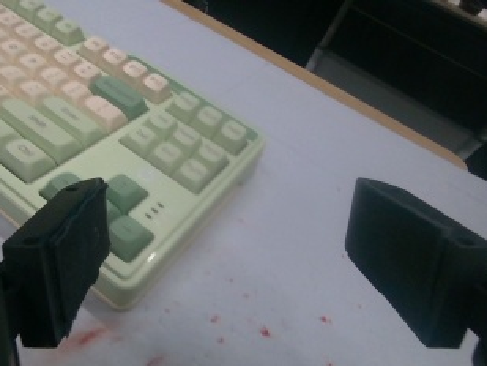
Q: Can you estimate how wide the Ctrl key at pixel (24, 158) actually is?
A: Around 0.023m
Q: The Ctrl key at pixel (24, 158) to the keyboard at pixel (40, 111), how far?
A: Around 0.043m
